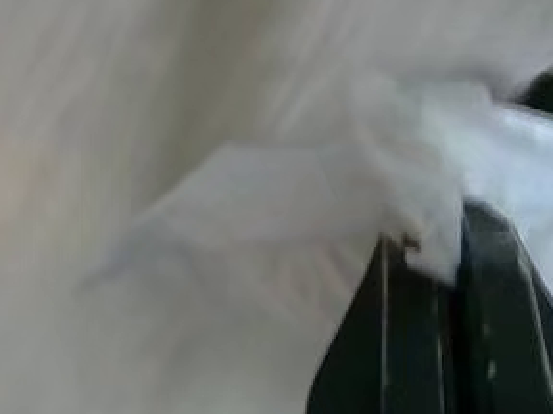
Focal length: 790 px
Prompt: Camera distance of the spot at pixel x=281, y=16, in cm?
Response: 58.6

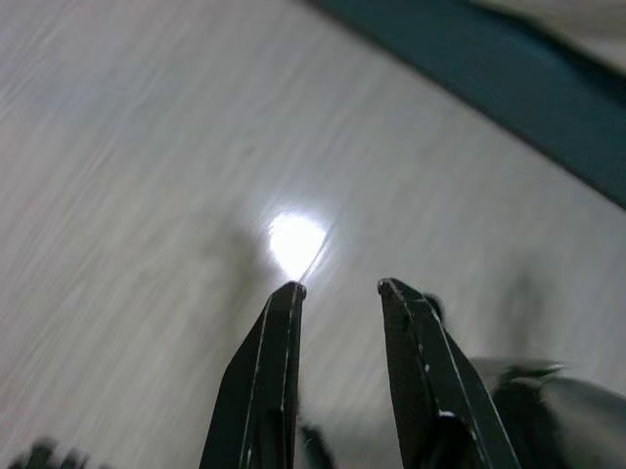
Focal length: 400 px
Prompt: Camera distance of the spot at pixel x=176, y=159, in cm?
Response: 66.7

